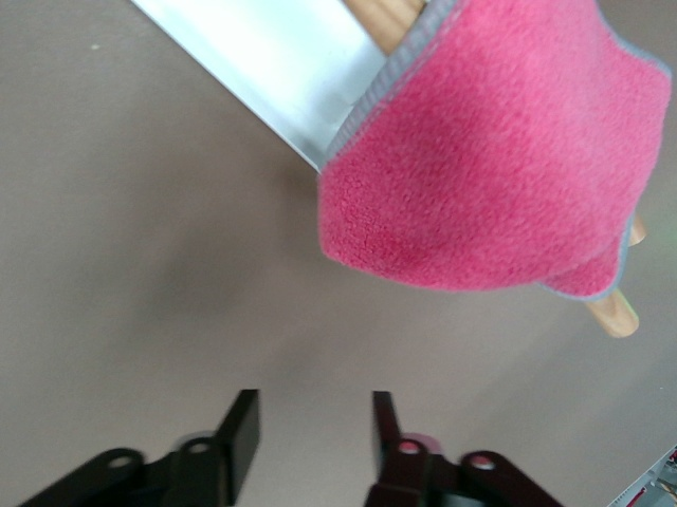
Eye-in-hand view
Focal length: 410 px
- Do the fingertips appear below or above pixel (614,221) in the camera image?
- In the camera image, the fingertips are below pixel (614,221).
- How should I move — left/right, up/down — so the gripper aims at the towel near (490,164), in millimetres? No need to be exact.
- 53 mm right and 93 mm up should do it.
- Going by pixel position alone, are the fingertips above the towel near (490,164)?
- No.
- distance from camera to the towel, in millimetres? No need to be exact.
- Maybe 117 mm.
